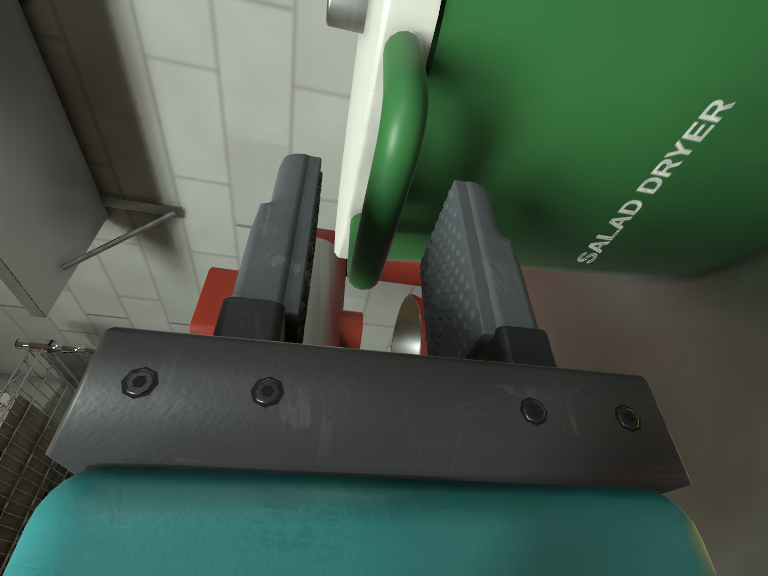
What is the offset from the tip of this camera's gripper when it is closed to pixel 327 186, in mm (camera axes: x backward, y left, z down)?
(-615, 100, -162)

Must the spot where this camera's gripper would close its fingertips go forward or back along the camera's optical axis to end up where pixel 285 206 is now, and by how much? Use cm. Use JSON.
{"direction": "back", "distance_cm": 3.3}

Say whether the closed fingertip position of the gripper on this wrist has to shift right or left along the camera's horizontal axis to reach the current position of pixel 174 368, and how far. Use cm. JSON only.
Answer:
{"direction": "left", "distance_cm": 2.9}

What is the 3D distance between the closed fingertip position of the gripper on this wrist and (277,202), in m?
0.040

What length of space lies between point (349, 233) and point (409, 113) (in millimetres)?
78

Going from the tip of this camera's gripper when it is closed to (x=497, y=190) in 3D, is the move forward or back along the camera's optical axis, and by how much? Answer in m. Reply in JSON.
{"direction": "forward", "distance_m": 0.038}

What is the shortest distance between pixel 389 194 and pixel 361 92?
0.091 meters

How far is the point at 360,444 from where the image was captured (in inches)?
2.35

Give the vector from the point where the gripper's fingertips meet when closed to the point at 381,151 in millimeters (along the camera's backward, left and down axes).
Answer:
(24, -1, -13)

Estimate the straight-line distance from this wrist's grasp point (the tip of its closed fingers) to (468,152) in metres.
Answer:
0.048

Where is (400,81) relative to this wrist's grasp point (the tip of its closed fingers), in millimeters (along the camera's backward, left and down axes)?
(28, -6, -29)

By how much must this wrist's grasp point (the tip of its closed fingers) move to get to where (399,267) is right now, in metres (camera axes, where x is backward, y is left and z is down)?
(-0.516, -0.026, -0.010)

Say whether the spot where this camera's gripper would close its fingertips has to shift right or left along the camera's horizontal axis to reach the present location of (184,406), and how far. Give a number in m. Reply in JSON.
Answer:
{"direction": "left", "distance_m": 0.026}

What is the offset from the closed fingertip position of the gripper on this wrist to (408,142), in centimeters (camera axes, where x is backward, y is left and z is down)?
(2.7, -0.8, -1.4)

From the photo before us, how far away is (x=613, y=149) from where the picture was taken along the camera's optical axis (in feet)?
0.513

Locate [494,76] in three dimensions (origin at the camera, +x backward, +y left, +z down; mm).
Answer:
(-133, -36, -68)

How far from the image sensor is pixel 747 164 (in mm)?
167

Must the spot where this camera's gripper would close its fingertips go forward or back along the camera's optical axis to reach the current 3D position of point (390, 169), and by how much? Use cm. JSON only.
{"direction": "back", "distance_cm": 2.2}

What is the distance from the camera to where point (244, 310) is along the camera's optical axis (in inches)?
2.97

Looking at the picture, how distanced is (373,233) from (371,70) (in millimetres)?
54
